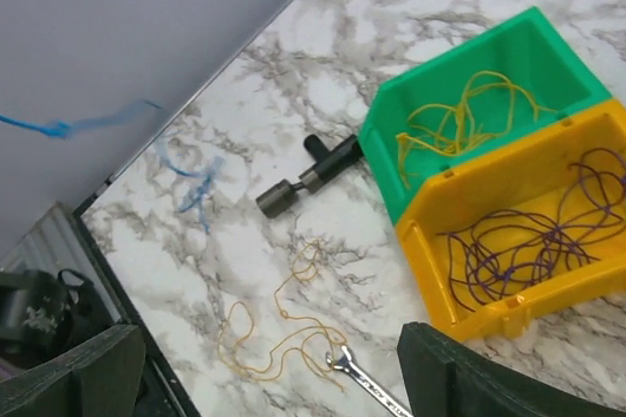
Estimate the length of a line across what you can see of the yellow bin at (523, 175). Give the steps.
Actual size ≈ 12.6 cm
Opposite edges: (509, 144), (573, 304)
Size in pixels = √((573 - 509)² + (304 - 144)²) = 172 px
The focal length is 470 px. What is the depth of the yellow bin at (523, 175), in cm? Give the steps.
Depth = focal length × actual size / size in pixels = 470 × 12.6 / 172 = 34.4 cm
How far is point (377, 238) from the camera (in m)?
0.455
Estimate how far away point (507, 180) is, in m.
0.368
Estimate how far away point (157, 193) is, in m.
0.631
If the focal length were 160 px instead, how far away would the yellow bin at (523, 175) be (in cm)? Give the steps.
Depth = focal length × actual size / size in pixels = 160 × 12.6 / 172 = 11.7 cm
